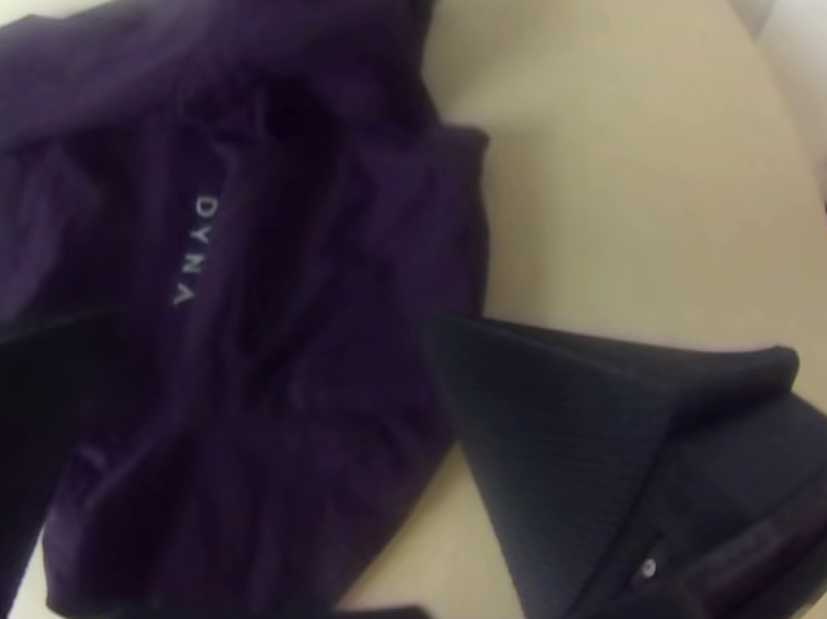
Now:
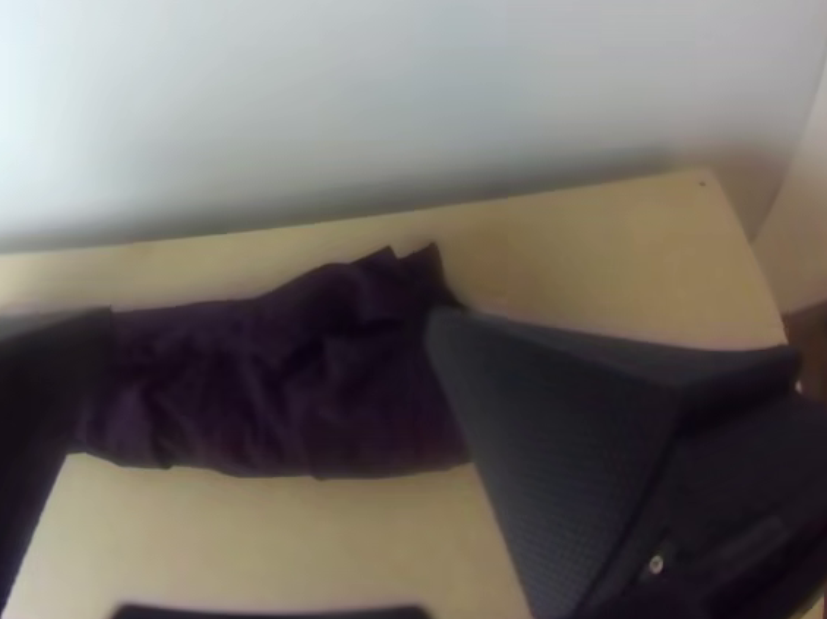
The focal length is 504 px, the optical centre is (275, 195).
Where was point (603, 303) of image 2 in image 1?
[567, 10]
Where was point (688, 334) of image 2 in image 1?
[670, 59]
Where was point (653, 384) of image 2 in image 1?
on the gripper
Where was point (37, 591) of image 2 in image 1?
out of view
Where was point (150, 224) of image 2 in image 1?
out of view
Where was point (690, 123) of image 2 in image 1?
out of view
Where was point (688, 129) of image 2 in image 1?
out of view
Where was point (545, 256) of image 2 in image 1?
out of view
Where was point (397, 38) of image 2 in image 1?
out of view
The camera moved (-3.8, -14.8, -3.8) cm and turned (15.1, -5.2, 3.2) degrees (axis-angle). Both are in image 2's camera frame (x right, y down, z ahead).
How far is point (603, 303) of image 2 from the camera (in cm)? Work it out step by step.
In image 1: (567, 10)
Lens distortion: too large to triangulate
Depth: about 32.9 cm
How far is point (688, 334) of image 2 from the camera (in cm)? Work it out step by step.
In image 1: (670, 59)
Lens distortion: too large to triangulate
Depth: about 27.8 cm
